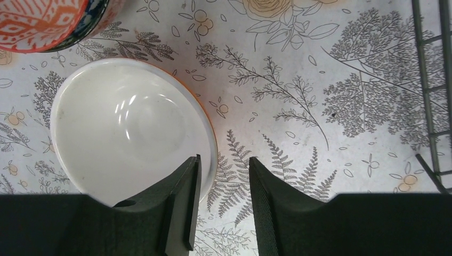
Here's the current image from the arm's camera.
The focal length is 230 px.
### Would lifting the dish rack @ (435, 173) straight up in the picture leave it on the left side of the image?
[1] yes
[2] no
2

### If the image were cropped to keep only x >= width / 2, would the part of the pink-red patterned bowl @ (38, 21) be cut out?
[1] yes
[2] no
1

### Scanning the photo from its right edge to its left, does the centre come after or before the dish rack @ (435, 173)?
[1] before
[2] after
2

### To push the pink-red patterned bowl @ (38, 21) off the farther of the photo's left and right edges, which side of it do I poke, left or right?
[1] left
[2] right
1

